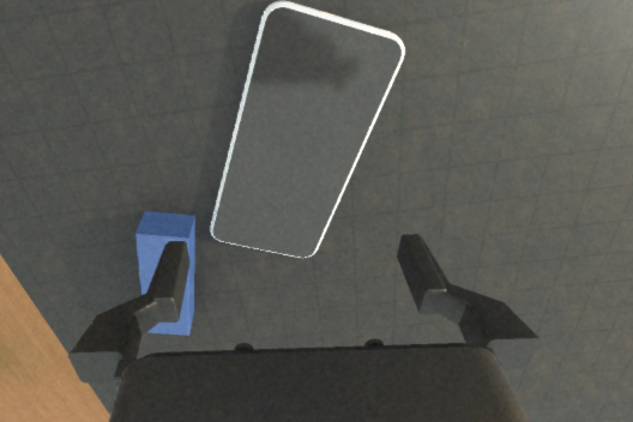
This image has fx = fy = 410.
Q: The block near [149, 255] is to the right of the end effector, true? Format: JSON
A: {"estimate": false}
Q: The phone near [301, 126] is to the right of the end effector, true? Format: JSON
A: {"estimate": true}
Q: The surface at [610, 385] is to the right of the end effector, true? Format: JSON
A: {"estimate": true}
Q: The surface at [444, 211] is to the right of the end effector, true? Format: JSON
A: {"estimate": true}
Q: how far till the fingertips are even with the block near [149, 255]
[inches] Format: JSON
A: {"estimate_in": 3.1}
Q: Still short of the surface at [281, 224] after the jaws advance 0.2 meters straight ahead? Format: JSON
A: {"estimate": false}
